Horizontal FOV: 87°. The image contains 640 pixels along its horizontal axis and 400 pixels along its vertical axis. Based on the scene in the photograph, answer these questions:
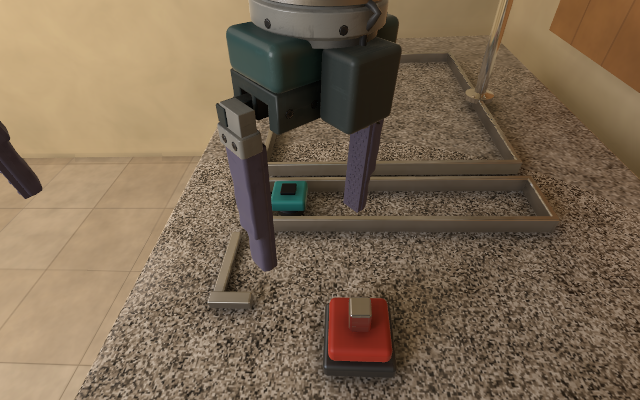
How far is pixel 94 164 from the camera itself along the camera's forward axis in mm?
2375

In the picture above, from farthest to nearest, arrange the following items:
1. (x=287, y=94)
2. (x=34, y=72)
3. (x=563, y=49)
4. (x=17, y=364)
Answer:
(x=34, y=72), (x=17, y=364), (x=563, y=49), (x=287, y=94)

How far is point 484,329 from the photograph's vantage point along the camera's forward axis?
45.8 cm

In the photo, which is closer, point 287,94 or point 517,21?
point 287,94

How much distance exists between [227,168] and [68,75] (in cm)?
194.3

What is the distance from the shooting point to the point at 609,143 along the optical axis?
1039mm

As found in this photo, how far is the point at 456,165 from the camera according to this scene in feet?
2.250

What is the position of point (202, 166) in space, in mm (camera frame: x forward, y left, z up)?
(767, 268, 76)

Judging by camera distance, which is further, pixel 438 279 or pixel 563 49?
pixel 563 49

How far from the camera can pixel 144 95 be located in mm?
2089

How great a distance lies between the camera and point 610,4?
945mm

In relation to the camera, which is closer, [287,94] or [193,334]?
[287,94]

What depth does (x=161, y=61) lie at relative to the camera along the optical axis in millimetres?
1938

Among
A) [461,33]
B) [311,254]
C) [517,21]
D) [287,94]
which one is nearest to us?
[287,94]

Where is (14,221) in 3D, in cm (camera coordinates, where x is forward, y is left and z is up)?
(198.4, 180.2, -12.7)

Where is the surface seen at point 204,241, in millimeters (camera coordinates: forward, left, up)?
(600, 206, -74)

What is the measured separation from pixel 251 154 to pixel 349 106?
0.052 metres

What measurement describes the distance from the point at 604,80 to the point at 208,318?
1320 millimetres

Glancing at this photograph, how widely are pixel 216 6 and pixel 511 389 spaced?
1.956 meters

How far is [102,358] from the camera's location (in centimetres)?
45.5

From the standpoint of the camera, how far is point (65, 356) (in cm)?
137.6

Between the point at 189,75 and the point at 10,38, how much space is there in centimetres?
99.0

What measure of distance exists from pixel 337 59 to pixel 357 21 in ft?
0.053
